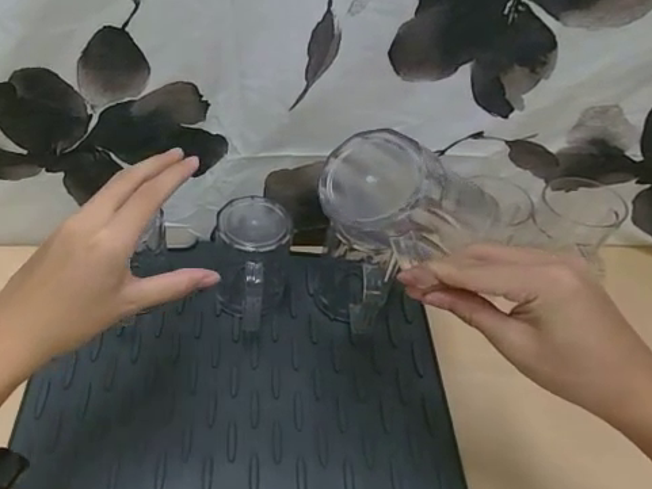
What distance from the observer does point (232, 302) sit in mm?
689

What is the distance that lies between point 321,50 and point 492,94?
0.575ft

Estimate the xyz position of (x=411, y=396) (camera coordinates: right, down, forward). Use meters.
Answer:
(0.076, 0.159, 0.654)

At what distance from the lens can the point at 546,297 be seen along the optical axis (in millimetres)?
376

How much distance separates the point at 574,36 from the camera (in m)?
0.575

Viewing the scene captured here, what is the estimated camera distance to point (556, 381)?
1.274 feet

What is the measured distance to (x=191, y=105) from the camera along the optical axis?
0.584 meters

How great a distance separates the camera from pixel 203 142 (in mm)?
625

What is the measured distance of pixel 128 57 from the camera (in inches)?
20.54

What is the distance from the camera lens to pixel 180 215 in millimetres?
693

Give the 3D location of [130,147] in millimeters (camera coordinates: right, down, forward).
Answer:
(-198, -110, 617)

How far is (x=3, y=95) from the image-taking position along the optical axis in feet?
1.677

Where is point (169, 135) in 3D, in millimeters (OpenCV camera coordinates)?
(-157, -122, 612)
